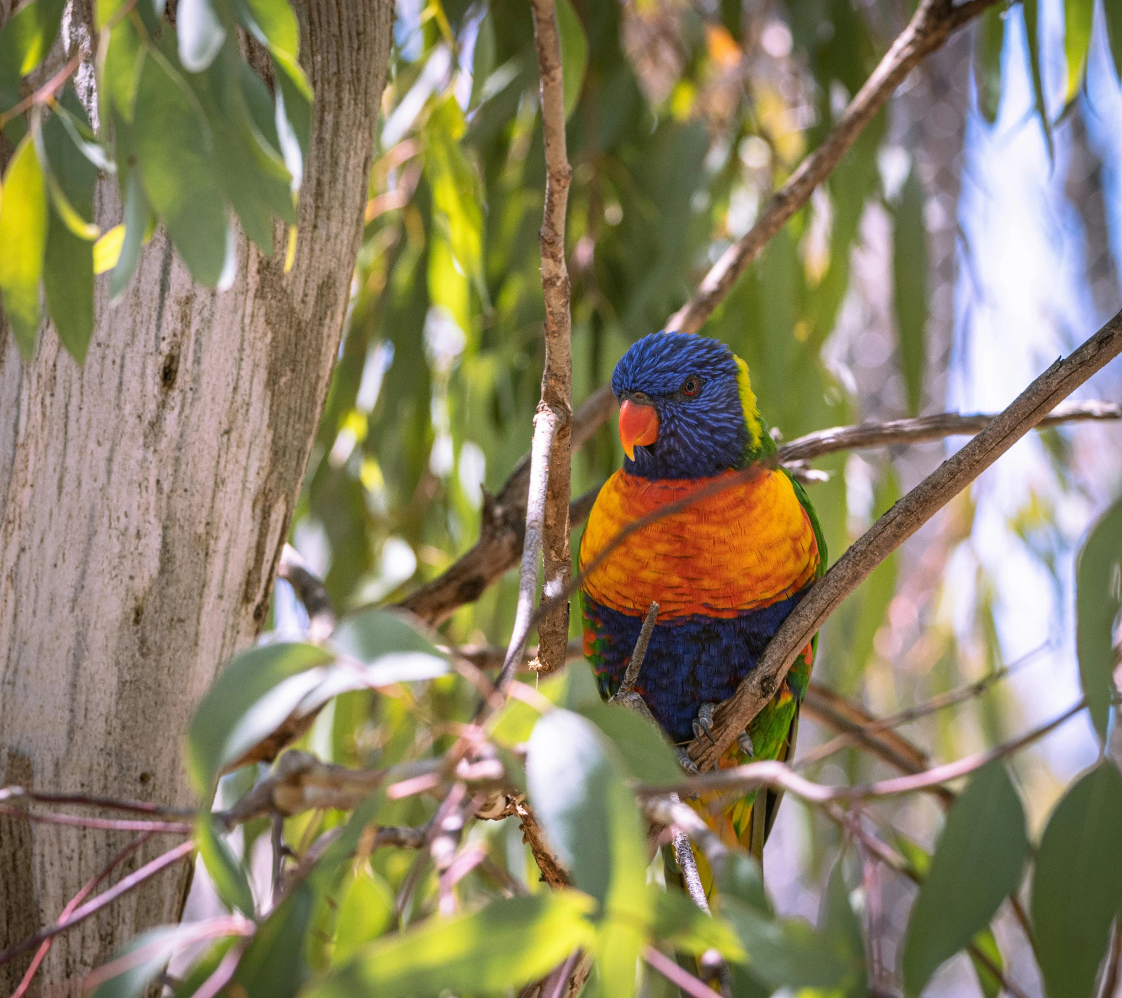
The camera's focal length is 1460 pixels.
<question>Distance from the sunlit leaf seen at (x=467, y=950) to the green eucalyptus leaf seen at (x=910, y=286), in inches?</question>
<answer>Around 20 in, point to point.</answer>
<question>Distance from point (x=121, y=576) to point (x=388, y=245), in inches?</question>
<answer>Around 16 in, point to point.</answer>
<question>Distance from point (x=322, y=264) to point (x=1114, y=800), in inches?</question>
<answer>Around 13 in, point to point.</answer>
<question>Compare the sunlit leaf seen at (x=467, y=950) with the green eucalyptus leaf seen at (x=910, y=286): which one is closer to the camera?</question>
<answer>That would be the sunlit leaf.</answer>
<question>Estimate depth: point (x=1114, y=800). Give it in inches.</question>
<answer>It's roughly 16 in from the lens.</answer>
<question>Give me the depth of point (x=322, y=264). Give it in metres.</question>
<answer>Estimated at 0.55 m.</answer>
